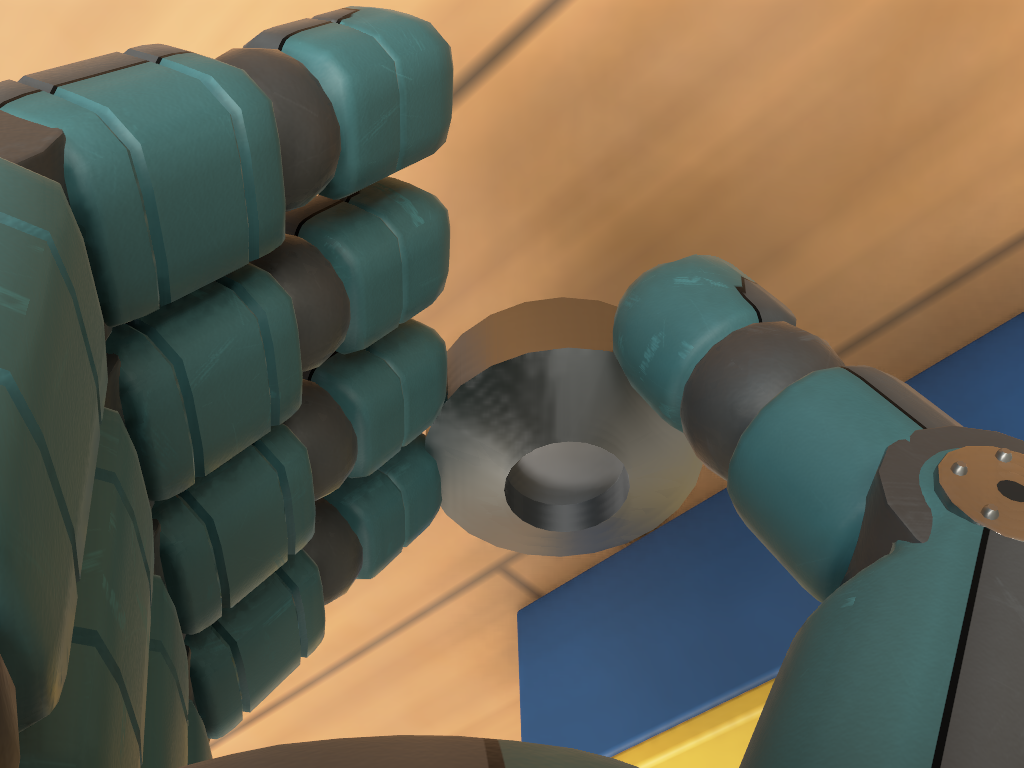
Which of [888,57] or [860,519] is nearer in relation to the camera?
[860,519]

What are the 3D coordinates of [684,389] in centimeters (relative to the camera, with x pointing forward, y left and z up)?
(15.3, -2.9, -0.1)

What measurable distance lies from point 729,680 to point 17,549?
0.715ft

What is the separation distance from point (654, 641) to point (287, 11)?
198 mm

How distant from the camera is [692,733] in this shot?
9.52 inches

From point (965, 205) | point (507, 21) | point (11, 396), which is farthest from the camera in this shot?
point (965, 205)

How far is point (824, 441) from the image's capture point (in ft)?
0.42

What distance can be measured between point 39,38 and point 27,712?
18.6 cm

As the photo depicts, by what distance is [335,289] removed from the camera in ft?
0.46

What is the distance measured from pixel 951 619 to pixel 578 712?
0.19 metres

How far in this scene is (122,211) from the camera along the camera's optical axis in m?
0.10

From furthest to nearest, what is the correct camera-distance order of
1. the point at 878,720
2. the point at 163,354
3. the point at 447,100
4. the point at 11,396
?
the point at 447,100 → the point at 163,354 → the point at 878,720 → the point at 11,396

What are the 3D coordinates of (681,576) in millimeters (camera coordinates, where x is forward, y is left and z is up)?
(279, -52, -60)

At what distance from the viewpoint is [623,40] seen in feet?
0.68

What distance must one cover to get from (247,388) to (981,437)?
0.335 ft

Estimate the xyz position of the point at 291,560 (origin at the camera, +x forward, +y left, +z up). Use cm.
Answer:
(16.0, 3.9, -3.1)

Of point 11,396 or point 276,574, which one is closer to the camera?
point 11,396

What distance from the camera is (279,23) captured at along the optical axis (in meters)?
0.20

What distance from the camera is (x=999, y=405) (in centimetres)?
23.8

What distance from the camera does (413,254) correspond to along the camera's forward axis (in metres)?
0.15

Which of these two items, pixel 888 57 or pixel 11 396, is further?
pixel 888 57

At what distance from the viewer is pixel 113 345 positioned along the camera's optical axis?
111 mm
